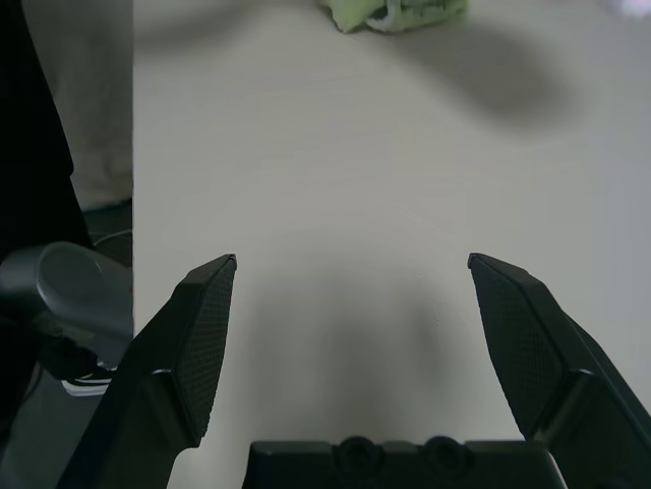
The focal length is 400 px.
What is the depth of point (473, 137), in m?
0.30
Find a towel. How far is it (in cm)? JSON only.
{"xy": [385, 15], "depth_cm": 39.1}
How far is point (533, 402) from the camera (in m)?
0.09
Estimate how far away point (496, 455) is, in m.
0.06
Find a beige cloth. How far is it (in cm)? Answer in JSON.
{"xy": [82, 38], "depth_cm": 88.1}
